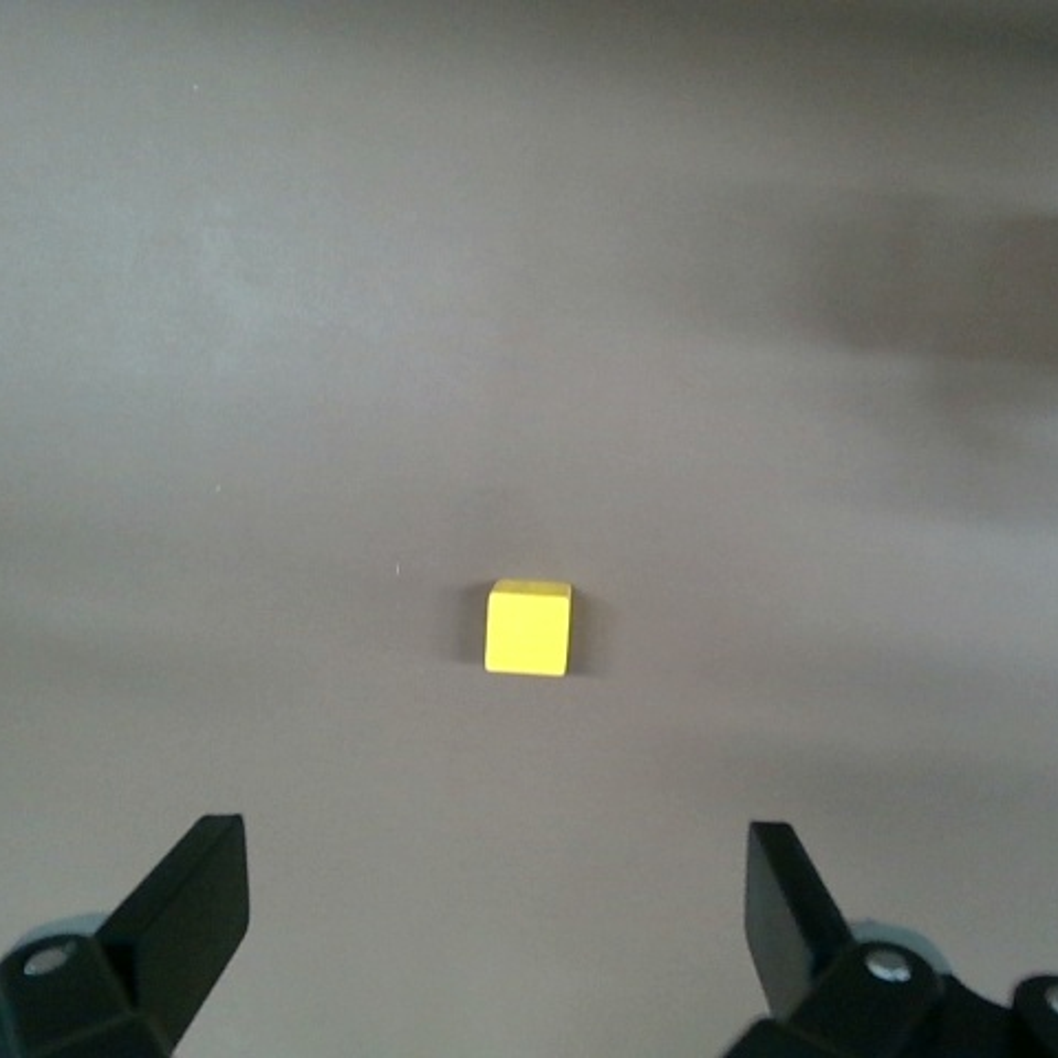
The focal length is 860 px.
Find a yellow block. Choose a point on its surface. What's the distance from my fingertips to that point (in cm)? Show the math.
Where the fingertips would meet: pixel (504, 842), depth ≈ 16.4 cm
Yellow block: pixel (530, 627), depth ≈ 51.3 cm
Ahead = object depth - fingertip depth = 51.3 - 16.4 = 34.9 cm
Right of the fingertips ≈ -0.8 cm
Down from the fingertips ≈ -0.3 cm
Distance = sqrt(ahead^2 + right^2 + down^2) = sqrt(34.9^2 + (-0.8)^2 + (-0.3)^2) = 34.9 cm
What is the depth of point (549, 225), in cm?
53.6
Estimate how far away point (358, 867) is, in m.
0.59
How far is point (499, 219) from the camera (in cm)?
53.7
